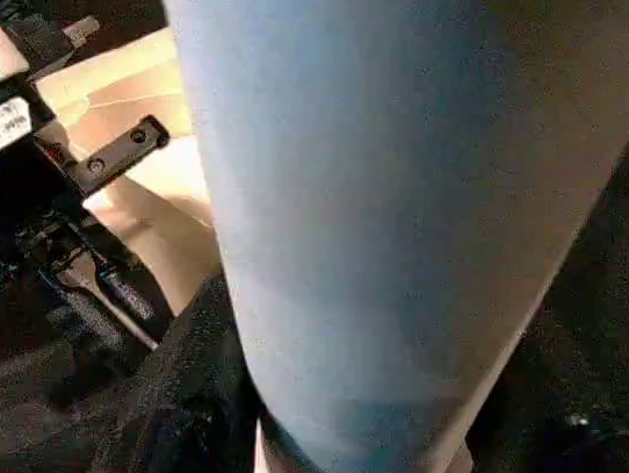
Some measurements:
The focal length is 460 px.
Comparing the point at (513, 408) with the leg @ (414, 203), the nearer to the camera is the leg @ (414, 203).
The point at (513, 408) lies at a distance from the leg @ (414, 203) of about five centimetres.
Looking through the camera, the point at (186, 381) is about seven centimetres away.
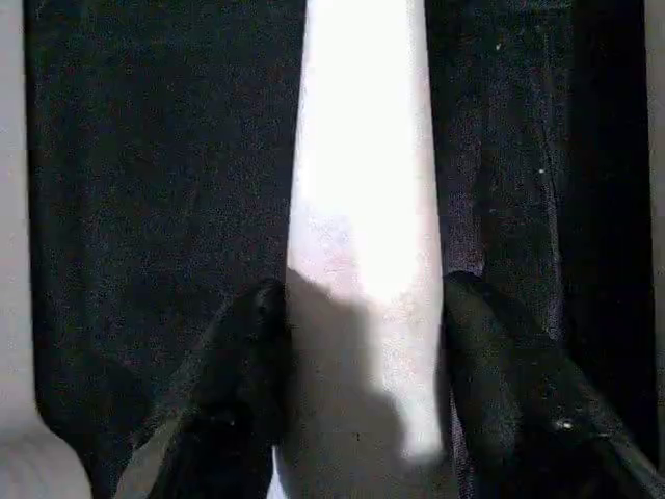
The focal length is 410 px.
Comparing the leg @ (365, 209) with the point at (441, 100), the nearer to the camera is the leg @ (365, 209).
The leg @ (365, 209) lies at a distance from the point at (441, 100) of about eight centimetres.
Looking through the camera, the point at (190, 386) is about seven centimetres away.
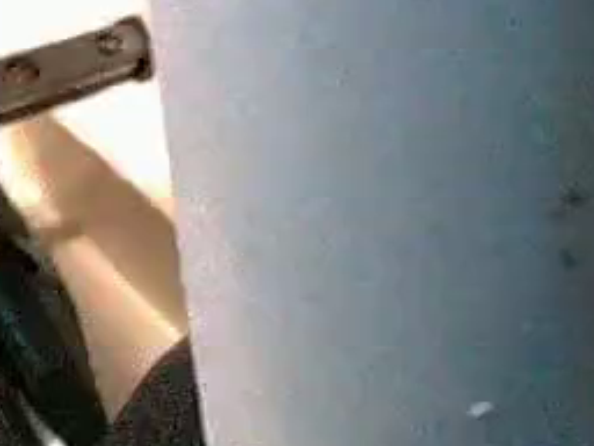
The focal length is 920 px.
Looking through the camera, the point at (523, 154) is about four centimetres away.
